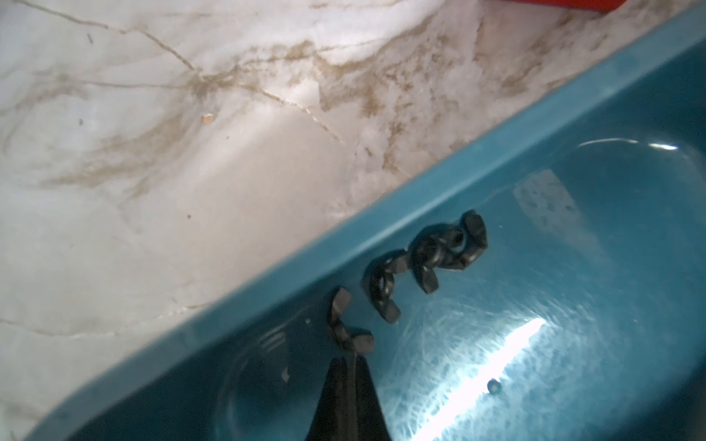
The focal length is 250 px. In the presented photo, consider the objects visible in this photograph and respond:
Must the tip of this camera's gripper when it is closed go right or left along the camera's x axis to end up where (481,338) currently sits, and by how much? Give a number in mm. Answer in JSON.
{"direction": "right", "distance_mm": 52}

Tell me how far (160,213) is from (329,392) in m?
0.095

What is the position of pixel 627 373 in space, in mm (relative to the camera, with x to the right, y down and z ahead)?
(109, 52, 96)

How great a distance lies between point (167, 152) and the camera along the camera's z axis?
4.14 inches

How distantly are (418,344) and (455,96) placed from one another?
9.6 centimetres

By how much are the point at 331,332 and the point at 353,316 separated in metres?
0.011

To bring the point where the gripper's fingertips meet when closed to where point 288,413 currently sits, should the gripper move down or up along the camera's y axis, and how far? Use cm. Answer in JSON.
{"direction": "down", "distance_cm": 2.0}

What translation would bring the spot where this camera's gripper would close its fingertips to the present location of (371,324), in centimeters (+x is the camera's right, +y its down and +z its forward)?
(0.9, -1.5, 0.4)

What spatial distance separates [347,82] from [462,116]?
0.163 feet

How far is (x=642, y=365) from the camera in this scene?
0.315ft

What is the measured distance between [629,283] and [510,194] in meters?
0.056

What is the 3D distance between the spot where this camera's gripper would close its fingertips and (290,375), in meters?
0.026

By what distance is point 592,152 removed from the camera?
0.324 feet

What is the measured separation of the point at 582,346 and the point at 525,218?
0.052 meters

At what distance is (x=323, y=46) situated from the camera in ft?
0.343

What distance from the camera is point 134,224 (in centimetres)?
10.5

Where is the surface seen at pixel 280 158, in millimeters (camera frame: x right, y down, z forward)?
(-29, -28, 104)

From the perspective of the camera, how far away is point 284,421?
0.102 meters

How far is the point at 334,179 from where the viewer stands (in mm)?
104

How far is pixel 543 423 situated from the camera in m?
0.096

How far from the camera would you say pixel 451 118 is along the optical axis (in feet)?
0.339

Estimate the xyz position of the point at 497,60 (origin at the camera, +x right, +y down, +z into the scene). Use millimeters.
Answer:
(62, -66, 103)
